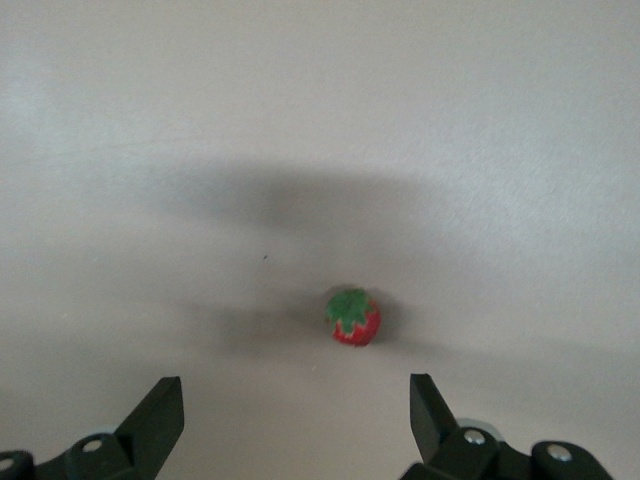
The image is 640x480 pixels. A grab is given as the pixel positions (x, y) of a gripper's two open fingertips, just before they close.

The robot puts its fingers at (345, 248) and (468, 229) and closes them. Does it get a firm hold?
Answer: No

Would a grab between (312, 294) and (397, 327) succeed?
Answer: Yes

